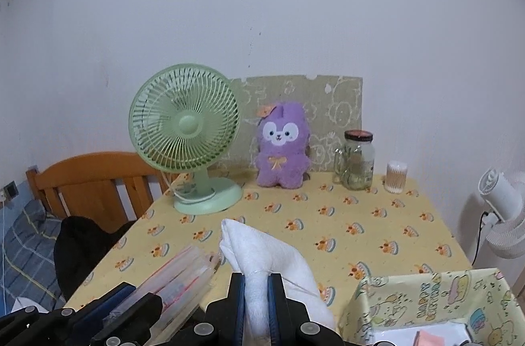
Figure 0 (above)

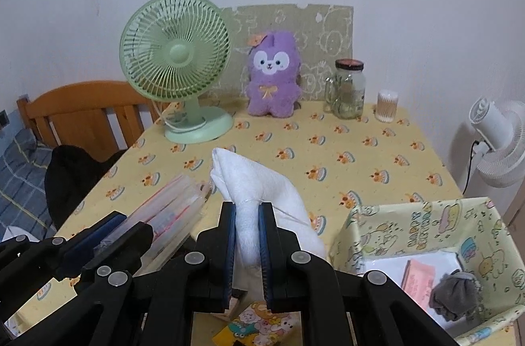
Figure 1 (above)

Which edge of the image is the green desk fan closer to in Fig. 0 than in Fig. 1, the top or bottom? bottom
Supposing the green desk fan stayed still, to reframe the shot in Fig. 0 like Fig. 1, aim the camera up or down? down
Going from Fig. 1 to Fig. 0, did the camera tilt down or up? up
